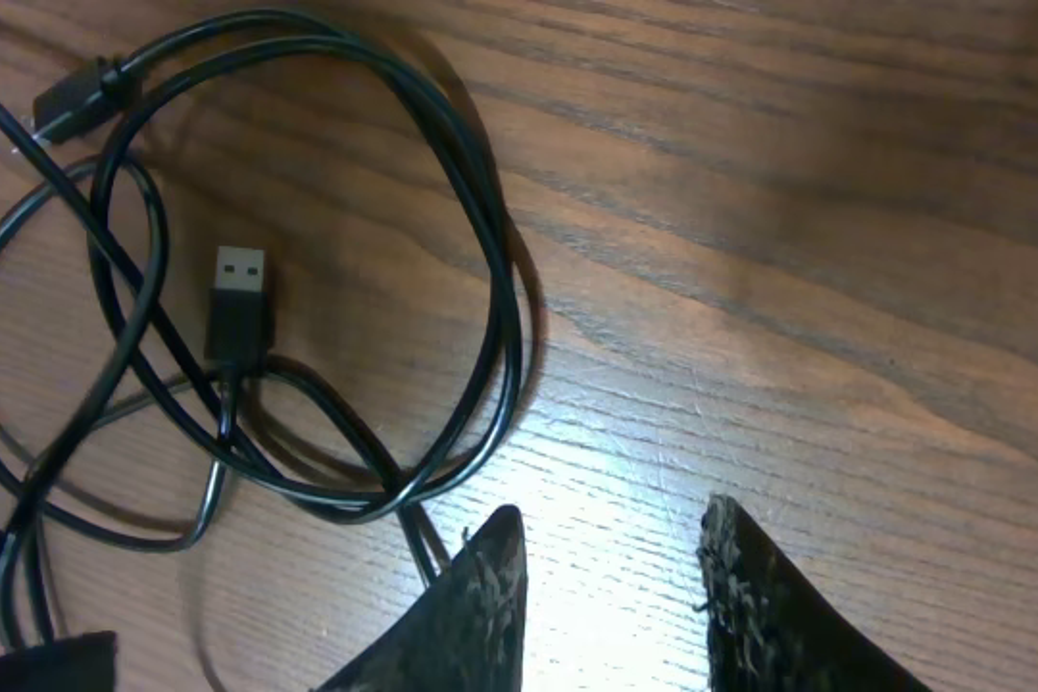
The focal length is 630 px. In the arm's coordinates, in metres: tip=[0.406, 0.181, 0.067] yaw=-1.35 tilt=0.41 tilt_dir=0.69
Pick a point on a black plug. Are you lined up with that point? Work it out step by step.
Black plug: pixel (95, 93)
Where the gripper would land: (655, 455)
Gap right in the image ≈ -0.165 m
Gap up in the image ≈ 0.103 m
Image right, in the arm's axes = (cos(yaw), sin(yaw)) = (cos(-1.35), sin(-1.35)) = (0.219, -0.976)
Image up, in the arm's axes = (-sin(yaw), cos(yaw)) = (0.976, 0.219)
Move = gap right * image right + gap up * image up = -0.165 * (0.219, -0.976) + 0.103 * (0.976, 0.219) = (0.064, 0.184) m
Goal = tip + move = (0.406, 0.181) + (0.064, 0.184) = (0.470, 0.365) m
Length of the move = sqrt(0.064^2 + 0.184^2) = 0.195 m
Lined up (within 0.02 m)? 0.195 >= 0.02, so no
